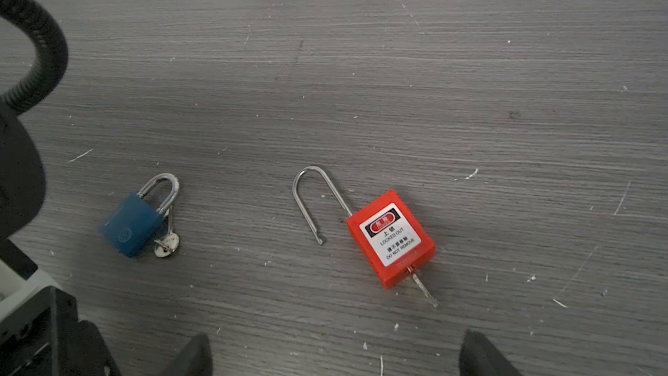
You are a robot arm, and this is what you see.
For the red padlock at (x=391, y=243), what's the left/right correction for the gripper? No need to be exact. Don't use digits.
Right by thirty-four millimetres
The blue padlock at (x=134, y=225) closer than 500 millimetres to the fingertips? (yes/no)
Yes
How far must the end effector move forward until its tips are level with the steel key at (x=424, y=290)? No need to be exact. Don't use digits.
Ninety-five millimetres
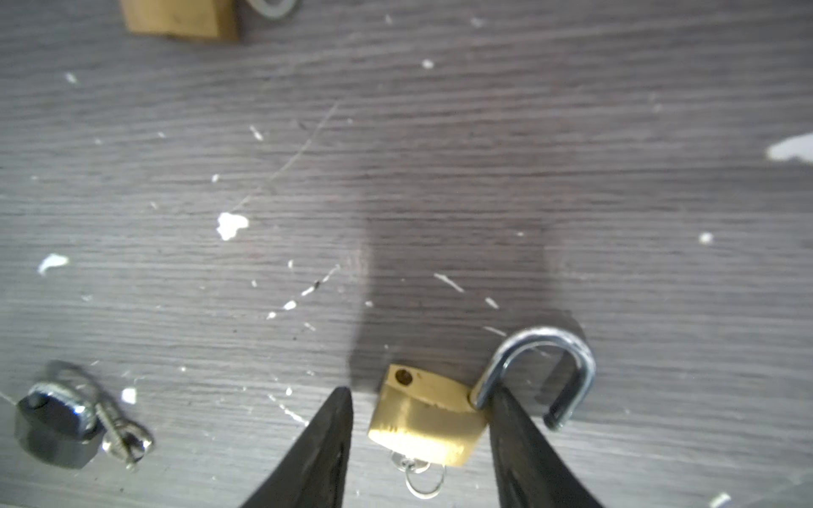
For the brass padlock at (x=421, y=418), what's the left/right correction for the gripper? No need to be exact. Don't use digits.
Right by two millimetres
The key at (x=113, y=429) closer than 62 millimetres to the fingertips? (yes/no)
No
